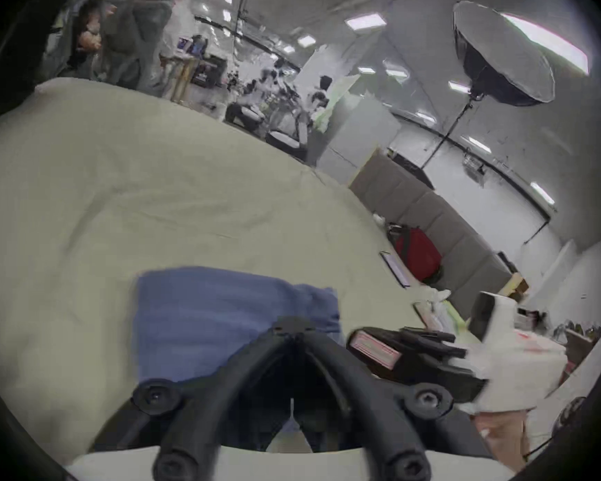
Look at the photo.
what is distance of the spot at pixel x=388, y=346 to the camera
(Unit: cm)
13.9 centimeters

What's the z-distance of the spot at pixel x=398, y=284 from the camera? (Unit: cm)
58.7 centimeters

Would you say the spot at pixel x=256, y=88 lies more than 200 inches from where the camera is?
nope

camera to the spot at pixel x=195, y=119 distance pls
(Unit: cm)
60.7 centimeters

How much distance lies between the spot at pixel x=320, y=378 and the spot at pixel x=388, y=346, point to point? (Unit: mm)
99 millimeters

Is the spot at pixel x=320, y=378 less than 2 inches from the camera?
nope

